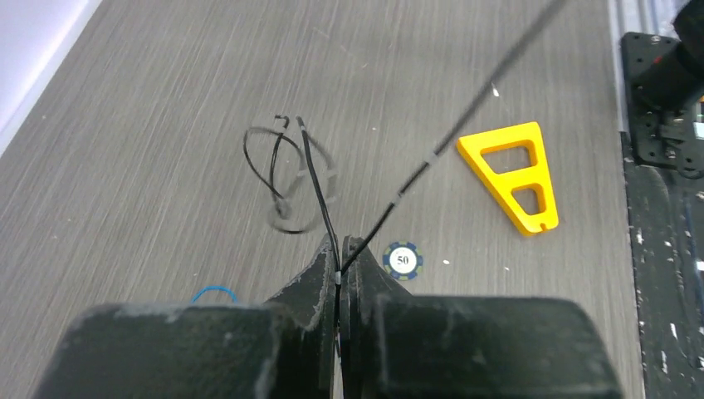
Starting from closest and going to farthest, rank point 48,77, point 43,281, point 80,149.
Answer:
point 43,281 < point 80,149 < point 48,77

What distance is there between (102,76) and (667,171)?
692 millimetres

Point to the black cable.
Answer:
(320, 187)

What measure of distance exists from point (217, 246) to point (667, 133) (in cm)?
52.2

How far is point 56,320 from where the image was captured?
0.341 metres

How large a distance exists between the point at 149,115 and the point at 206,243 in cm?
18.4

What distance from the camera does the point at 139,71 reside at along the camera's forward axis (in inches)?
17.87

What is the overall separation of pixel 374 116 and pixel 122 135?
29.8 centimetres

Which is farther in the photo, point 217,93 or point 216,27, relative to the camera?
point 216,27

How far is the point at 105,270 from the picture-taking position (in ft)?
1.181

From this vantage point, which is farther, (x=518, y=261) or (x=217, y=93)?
(x=217, y=93)

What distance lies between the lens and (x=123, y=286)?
0.354 m

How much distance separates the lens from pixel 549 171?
0.407 m

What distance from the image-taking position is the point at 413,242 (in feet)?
1.228

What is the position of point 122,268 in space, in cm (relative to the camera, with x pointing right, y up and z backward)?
(-23.3, -7.0, -36.1)

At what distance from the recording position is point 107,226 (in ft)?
1.238

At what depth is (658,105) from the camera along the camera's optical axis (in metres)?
0.423

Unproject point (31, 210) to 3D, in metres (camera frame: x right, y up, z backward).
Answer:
(-0.346, -0.011, -0.383)
